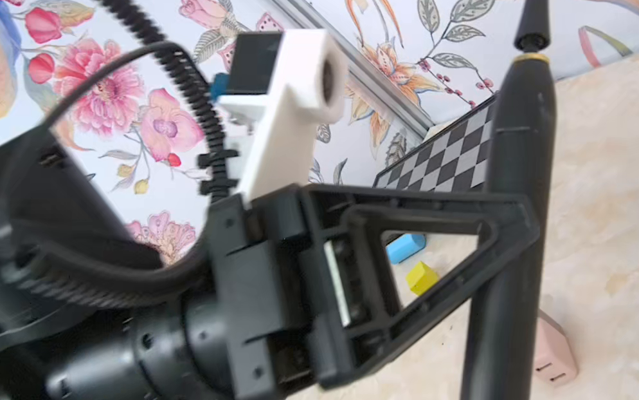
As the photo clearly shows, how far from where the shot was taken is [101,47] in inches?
27.81

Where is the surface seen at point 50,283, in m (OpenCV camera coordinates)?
(-0.080, 0.024, 0.139)

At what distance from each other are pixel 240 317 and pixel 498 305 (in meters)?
0.085

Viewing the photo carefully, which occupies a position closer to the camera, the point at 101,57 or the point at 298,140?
the point at 298,140

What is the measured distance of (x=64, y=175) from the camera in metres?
0.162

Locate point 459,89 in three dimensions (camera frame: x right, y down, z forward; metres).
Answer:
(0.237, -0.170, 0.717)

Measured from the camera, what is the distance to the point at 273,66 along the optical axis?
186mm

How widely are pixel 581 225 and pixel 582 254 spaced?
3.2 cm

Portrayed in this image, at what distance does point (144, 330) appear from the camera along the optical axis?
16.5 centimetres

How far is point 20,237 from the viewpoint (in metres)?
0.137

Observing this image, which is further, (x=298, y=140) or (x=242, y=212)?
(x=298, y=140)

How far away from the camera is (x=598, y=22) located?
1.574 feet

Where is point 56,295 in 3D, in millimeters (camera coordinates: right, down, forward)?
(-80, 29, 142)

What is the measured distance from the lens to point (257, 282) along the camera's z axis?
0.438 ft

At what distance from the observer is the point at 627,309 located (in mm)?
297

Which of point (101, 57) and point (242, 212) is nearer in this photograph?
point (242, 212)

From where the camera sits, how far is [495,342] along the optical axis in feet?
0.444

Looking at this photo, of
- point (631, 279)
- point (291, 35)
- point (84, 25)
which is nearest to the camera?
point (291, 35)

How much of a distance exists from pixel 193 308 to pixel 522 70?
0.146 meters

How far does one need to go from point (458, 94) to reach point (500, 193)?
63.1 centimetres

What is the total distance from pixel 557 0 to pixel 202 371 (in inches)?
21.01

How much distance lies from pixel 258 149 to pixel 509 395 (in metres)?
0.124

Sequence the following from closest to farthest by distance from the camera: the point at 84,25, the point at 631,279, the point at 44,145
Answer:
the point at 44,145, the point at 631,279, the point at 84,25
